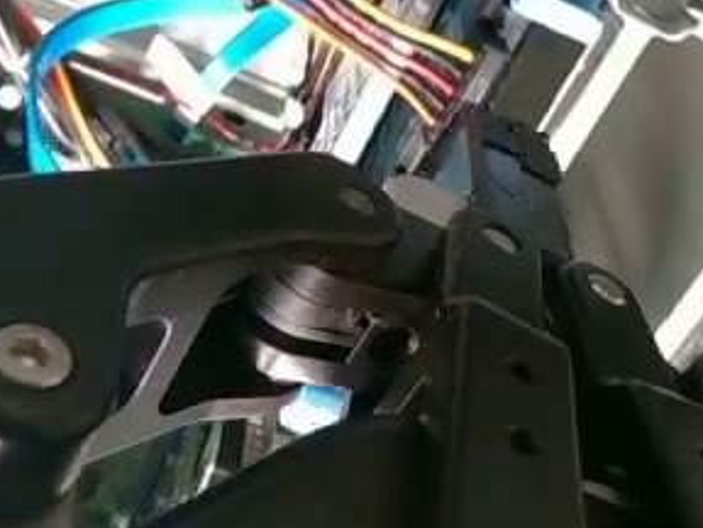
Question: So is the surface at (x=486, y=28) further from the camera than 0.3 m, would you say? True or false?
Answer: false

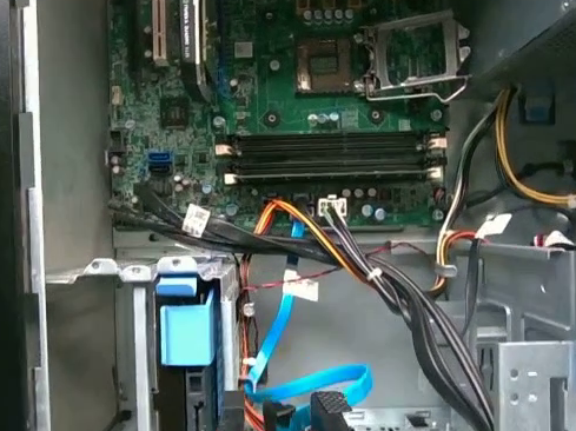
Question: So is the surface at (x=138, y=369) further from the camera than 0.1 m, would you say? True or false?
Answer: true

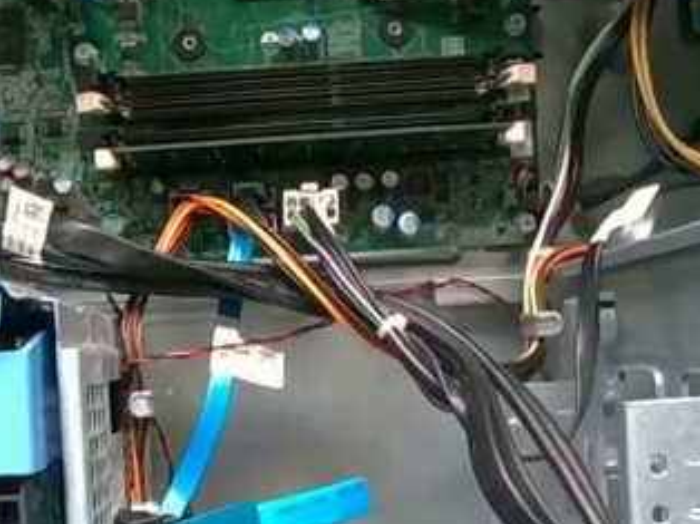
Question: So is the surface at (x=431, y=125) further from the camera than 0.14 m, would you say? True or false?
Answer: true

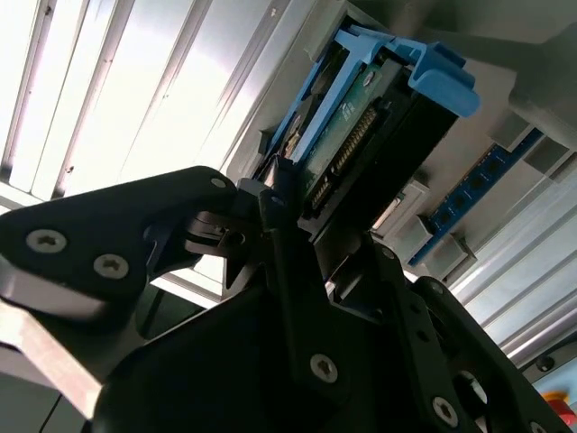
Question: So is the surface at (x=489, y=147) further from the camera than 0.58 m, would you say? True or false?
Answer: false

